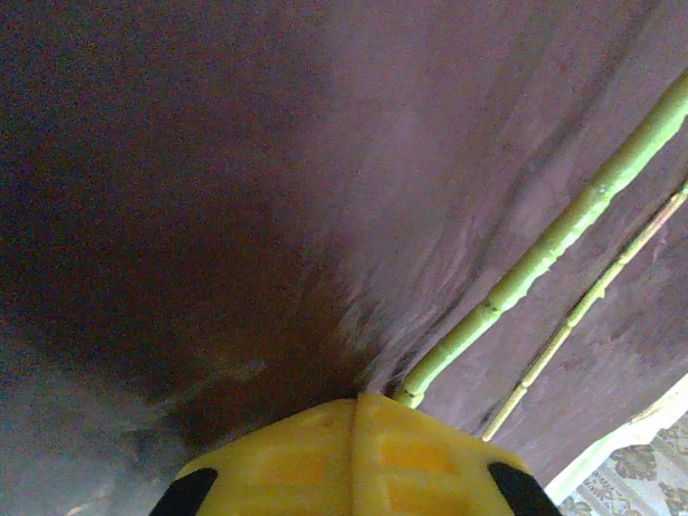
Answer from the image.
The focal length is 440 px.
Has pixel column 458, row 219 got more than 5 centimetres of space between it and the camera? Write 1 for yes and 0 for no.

1

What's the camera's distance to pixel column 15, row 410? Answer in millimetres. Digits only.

50

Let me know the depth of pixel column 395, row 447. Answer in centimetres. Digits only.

7.2

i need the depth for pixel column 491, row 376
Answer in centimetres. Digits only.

13.4

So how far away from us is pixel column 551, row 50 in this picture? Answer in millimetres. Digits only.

63

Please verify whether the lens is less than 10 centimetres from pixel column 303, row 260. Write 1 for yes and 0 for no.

1

